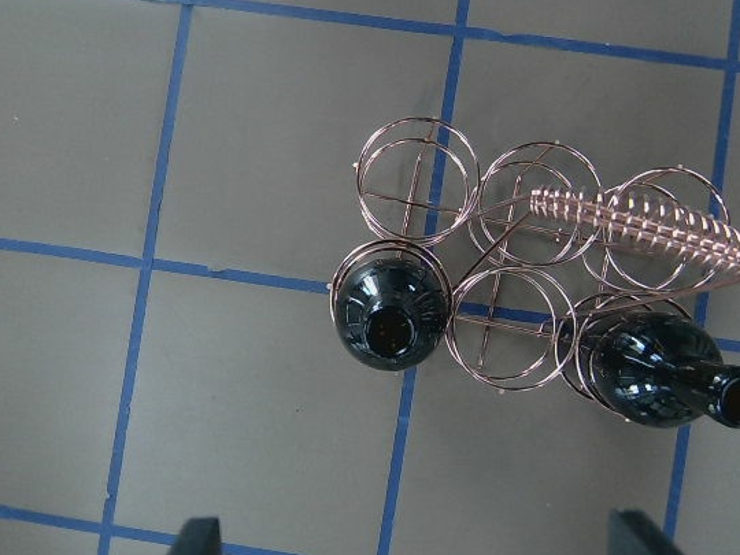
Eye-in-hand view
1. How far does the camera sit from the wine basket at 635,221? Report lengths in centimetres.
approx. 23.4 centimeters
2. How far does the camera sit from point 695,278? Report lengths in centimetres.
approx. 55.3 centimeters
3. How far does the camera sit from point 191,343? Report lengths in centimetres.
approx. 56.1 centimeters
